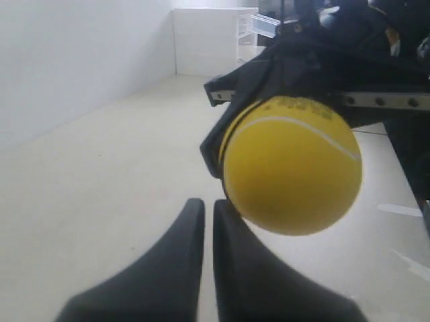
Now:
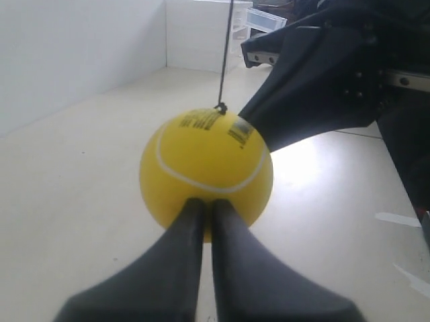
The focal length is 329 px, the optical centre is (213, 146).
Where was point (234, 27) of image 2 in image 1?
[240, 34]
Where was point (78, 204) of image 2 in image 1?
[97, 202]
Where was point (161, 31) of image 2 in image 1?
[170, 40]
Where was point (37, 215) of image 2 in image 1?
[59, 212]
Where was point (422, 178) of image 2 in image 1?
[426, 172]
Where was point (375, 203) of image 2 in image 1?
[378, 196]
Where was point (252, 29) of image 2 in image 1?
[257, 35]
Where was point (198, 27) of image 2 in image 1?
[205, 34]
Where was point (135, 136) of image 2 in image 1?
[147, 139]
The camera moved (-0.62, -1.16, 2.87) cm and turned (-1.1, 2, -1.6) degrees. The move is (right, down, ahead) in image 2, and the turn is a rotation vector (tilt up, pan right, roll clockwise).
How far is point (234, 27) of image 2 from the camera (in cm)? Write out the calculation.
In image 1: (240, 34)
Lens distortion: small
With the camera's turn undone = (240, 34) rotated by (1.1, -2, 1.6) degrees = (232, 28)
Parallax in x = 232 - 234 = -2 px, too small to triangulate
Depth ≈ 117.4 cm
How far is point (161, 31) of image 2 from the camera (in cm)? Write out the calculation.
In image 1: (170, 40)
Lens distortion: small
With the camera's turn undone = (170, 40) rotated by (1.1, -2, 1.6) degrees = (161, 31)
Parallax in x = 161 - 161 = 0 px, too small to triangulate
Depth ≈ 114.6 cm
